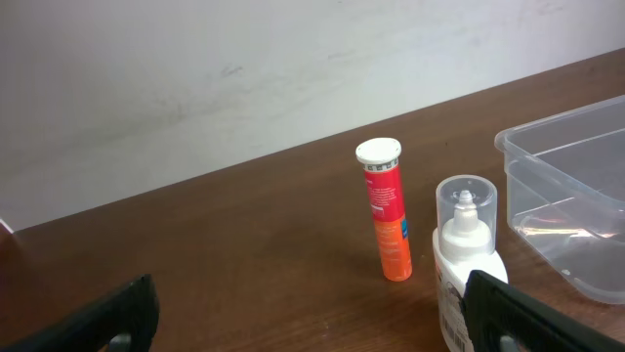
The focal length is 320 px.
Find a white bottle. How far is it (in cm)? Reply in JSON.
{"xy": [463, 242], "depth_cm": 17.8}
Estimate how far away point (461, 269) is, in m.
0.184
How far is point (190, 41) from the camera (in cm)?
52.1
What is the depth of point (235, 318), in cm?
31.3
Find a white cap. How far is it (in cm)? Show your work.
Location: (378, 151)
Endpoints: (355, 151), (400, 151)
Span in pixels = 400 - 355 = 45 px
Real span ≈ 3.4 cm
Distance from the camera = focal length * real span / span in pixels = 320 * 3.4 / 45 = 24.2 cm
